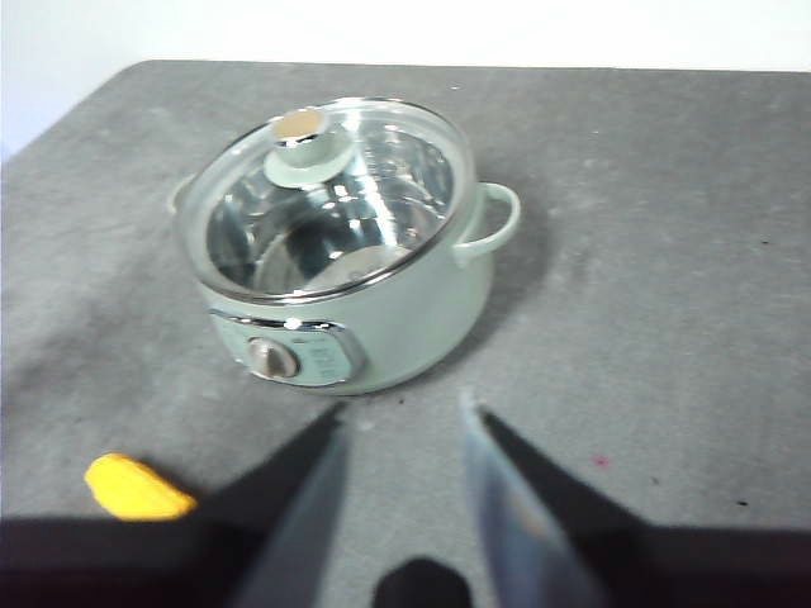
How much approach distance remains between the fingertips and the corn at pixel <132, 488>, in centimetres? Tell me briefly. Looks like 23.6 cm.
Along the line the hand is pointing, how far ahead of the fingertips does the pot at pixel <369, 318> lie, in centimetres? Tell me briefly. 24.3 cm or so.
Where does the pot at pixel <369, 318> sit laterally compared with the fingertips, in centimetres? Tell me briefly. Best guess: 3.1 cm to the left.
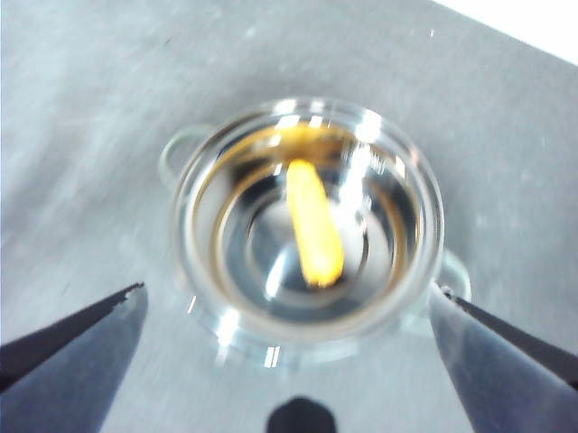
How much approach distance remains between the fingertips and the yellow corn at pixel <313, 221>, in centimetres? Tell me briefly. Looks like 24.5 cm.
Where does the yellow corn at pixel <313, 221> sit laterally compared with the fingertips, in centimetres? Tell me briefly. Best guess: 1.8 cm to the right.
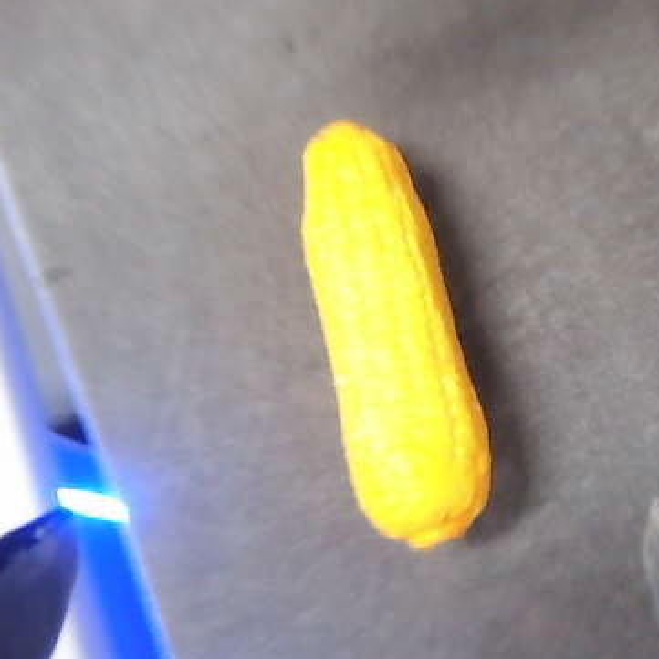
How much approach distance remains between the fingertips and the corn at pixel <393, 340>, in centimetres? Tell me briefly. Looks like 10.2 cm.
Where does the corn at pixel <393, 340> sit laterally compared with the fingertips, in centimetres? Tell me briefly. Best guess: 0.4 cm to the right.
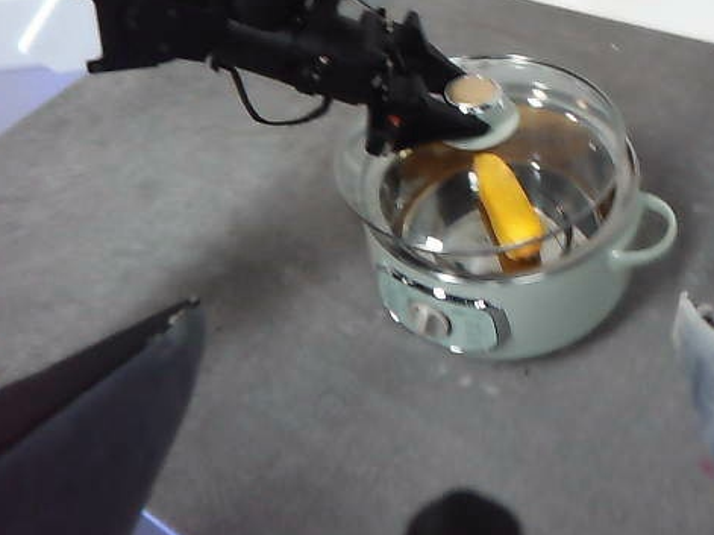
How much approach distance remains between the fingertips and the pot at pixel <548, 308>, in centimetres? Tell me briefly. Looks like 34.2 cm.
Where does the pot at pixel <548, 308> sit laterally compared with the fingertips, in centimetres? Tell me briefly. Best guess: 7.3 cm to the right.
